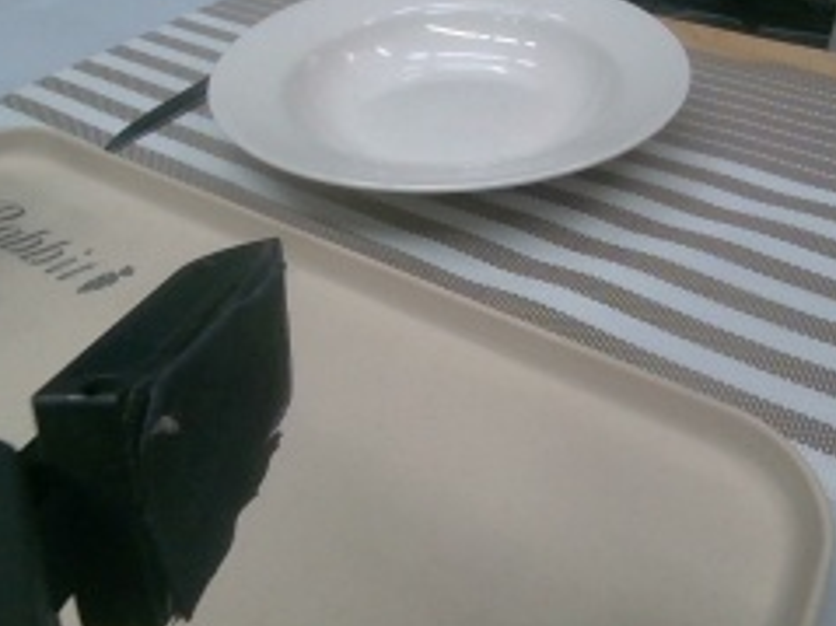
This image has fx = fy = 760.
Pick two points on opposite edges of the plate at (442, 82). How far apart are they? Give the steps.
Actual size: about 20.6 cm
Opposite edges: (211, 82), (687, 82)
Apparent size = 687 - 211 = 476 px
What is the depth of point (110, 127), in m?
0.370
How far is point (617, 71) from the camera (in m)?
0.355
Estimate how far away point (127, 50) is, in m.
0.440
